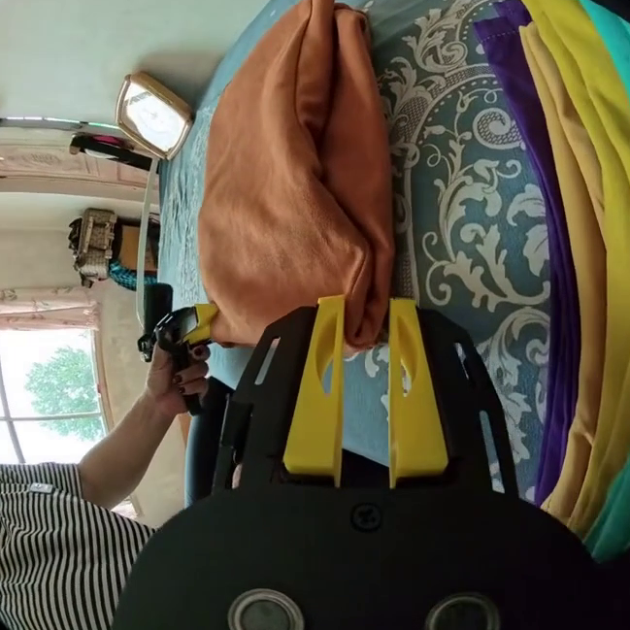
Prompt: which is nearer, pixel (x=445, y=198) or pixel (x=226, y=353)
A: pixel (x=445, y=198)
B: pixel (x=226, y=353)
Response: A: pixel (x=445, y=198)

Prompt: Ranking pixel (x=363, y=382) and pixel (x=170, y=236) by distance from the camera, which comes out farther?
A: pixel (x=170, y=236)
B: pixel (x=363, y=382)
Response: A: pixel (x=170, y=236)

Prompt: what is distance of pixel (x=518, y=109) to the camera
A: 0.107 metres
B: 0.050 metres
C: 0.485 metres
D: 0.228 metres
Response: A: 0.107 metres

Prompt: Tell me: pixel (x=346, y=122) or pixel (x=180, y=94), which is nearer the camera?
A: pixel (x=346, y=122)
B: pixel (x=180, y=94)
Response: A: pixel (x=346, y=122)

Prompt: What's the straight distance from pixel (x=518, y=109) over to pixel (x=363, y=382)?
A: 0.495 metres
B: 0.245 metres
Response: B: 0.245 metres

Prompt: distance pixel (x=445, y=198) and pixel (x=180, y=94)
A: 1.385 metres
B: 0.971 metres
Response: A: 1.385 metres

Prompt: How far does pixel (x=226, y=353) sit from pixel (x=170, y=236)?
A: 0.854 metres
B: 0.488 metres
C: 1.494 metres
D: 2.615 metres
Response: A: 0.854 metres

